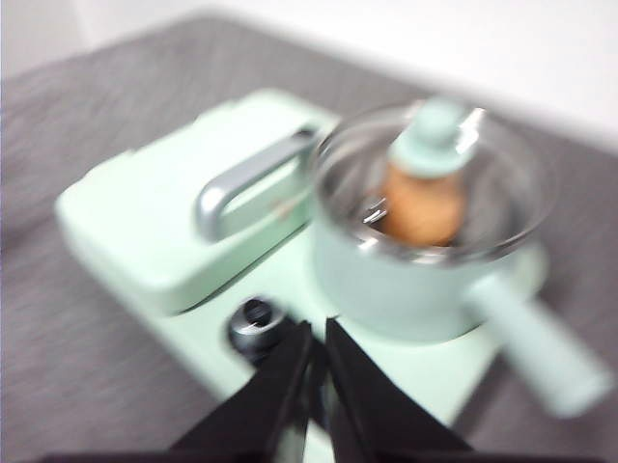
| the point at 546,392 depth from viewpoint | 22.7 cm. |
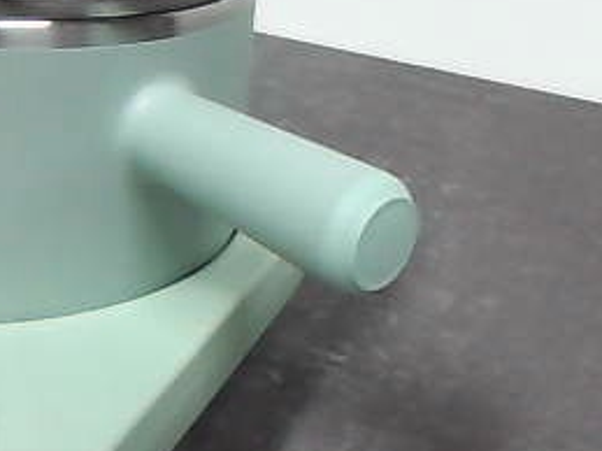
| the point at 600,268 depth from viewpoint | 48.3 cm. |
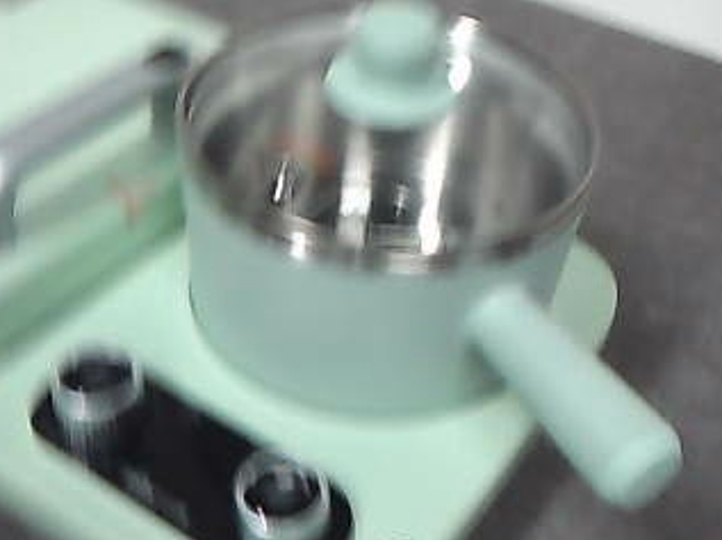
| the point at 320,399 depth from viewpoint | 38.8 cm. |
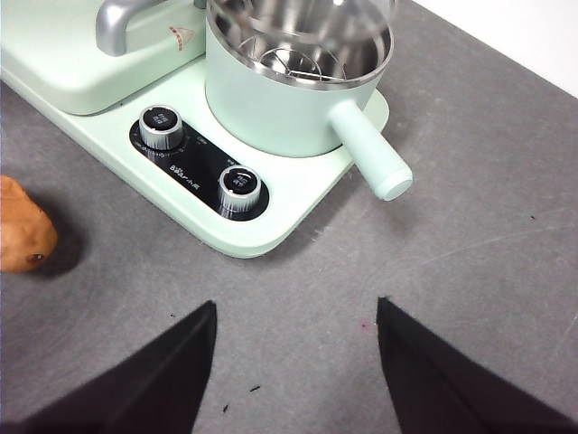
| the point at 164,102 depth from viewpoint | 36.7 cm. |
